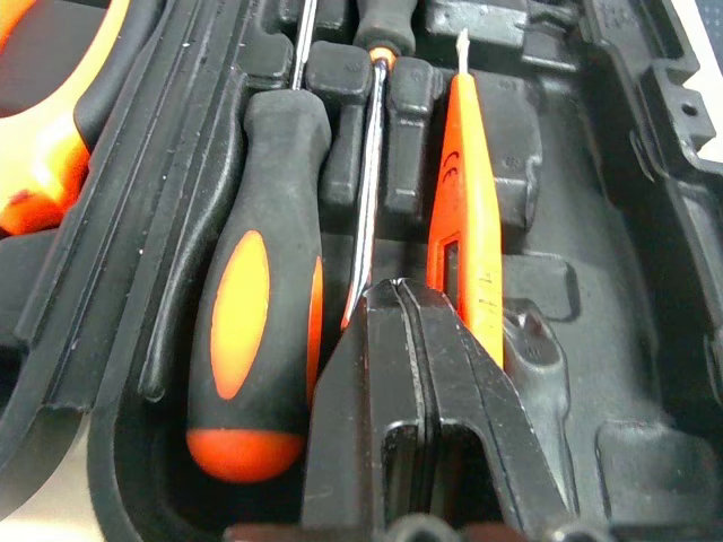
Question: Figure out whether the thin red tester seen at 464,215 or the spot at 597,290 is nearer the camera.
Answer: thin red tester seen at 464,215

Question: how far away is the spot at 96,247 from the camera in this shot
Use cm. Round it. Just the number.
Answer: 8

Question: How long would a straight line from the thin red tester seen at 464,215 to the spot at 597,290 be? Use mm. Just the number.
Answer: 50

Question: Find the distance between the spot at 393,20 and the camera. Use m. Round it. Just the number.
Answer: 0.13

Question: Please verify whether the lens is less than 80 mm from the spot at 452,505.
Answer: yes

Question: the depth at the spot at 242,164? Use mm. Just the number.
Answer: 104

